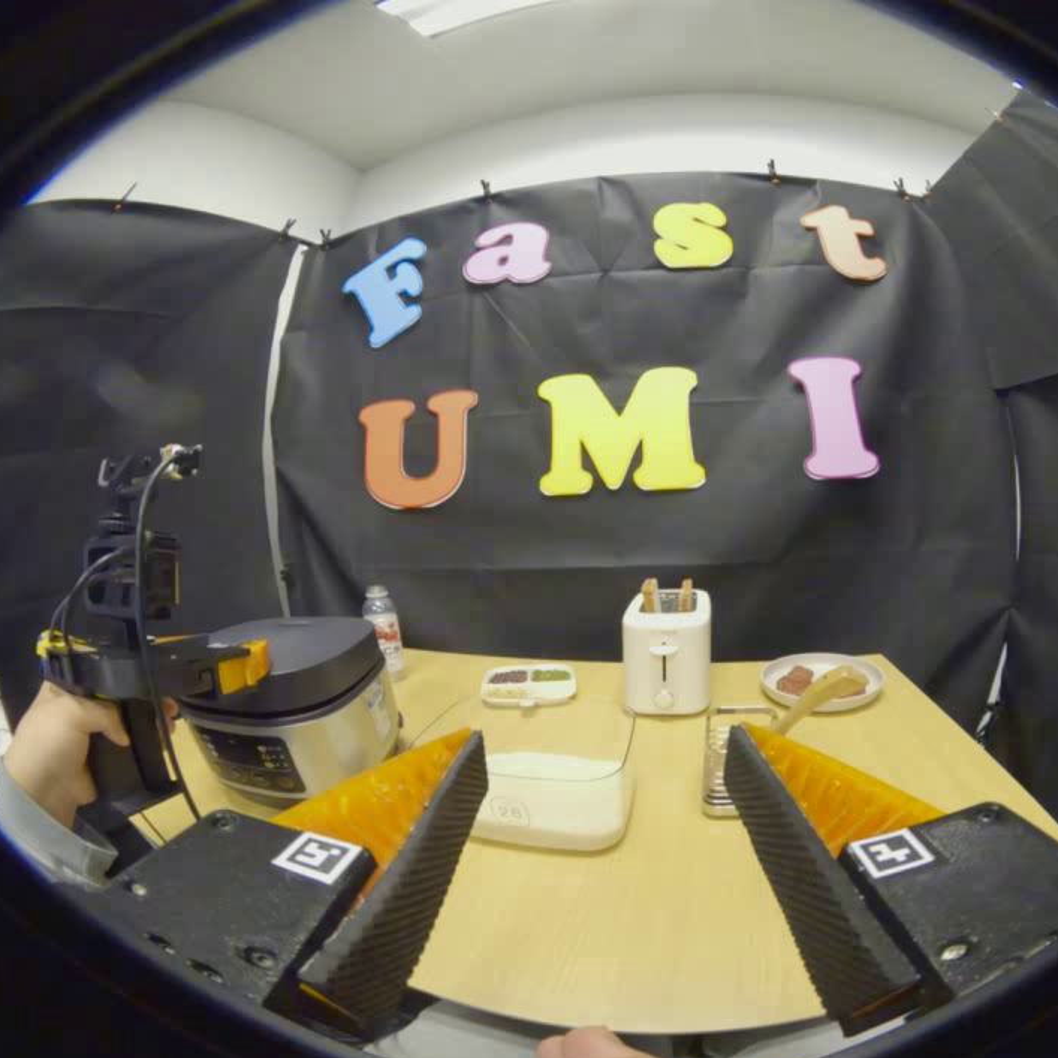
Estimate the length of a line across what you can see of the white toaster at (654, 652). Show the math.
True size ~ 12.4 cm
Edges: (623, 652), (710, 652)
Size in the image = 710 - 623 = 87 px
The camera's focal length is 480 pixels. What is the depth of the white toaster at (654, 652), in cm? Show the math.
Depth = focal length * true size / size in the image = 480 * 12.4 / 87 = 68.4 cm
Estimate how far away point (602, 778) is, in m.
0.398
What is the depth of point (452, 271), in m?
1.041
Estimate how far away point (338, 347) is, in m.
1.091
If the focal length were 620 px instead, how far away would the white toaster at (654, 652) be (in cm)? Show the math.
Depth = focal length * true size / size in the image = 620 * 12.4 / 87 = 88.4 cm
